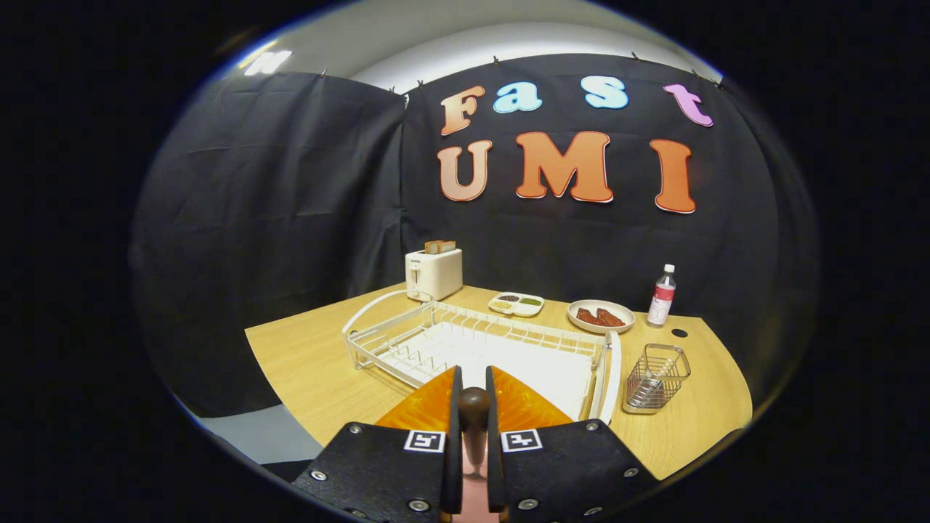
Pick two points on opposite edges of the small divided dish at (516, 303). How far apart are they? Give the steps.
True size ≈ 14.8 cm
Edge pixels: (490, 301), (542, 307)
Size in the image = √((542 - 490)² + (307 - 301)²) = 52 px
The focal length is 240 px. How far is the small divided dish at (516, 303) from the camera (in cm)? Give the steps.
Distance from the camera = focal length × true size / size in the image = 240 × 14.8 / 52 = 68.3 cm
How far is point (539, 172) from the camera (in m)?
0.732
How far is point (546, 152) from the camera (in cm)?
69.9
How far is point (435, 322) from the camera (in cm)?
53.2
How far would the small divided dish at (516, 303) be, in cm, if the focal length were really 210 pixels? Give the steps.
Distance from the camera = focal length × true size / size in the image = 210 × 14.8 / 52 = 59.8 cm
